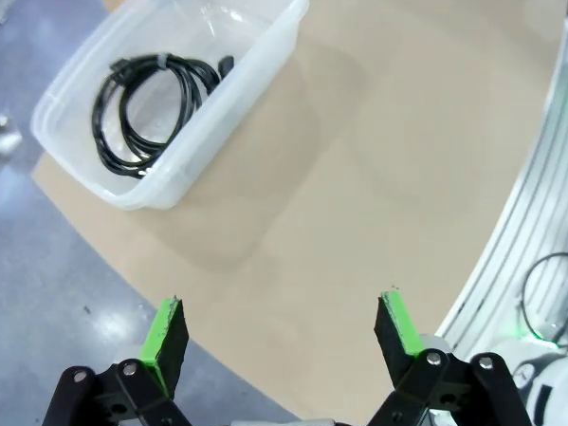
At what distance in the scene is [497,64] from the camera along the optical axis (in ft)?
1.397

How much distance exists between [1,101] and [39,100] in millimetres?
431

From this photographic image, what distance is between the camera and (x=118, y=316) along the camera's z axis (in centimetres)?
129.5

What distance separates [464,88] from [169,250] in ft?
1.485

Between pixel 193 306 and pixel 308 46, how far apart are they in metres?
0.378

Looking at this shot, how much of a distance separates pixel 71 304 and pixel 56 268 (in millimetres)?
195

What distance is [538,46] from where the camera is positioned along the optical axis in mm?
431

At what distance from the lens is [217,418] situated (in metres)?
1.191

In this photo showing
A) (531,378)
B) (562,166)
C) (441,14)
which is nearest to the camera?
(531,378)

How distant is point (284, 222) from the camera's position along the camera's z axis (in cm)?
39.7

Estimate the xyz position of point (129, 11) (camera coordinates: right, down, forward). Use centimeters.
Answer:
(-20.0, -26.1, 36.1)

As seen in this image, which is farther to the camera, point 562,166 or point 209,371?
point 209,371

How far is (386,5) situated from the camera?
457 mm

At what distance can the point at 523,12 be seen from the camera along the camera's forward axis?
0.448 meters

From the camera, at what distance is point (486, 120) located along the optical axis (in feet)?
1.340

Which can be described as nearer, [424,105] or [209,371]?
[424,105]

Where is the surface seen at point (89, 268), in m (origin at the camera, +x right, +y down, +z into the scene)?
(-0.868, 0.243, 1.354)
